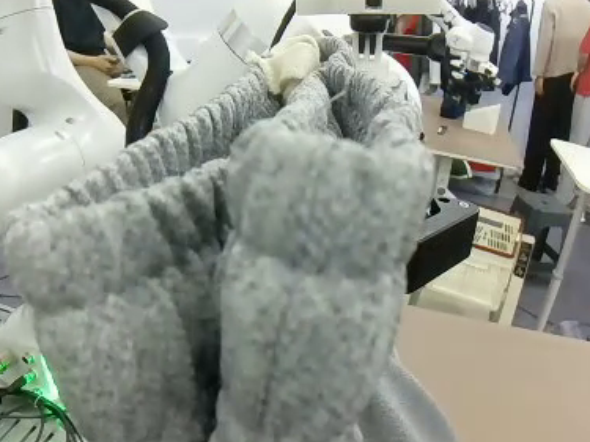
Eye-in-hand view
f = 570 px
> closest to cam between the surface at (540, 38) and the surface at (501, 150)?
the surface at (501, 150)
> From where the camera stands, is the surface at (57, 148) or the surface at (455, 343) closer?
the surface at (57, 148)
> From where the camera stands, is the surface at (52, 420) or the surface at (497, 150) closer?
the surface at (52, 420)
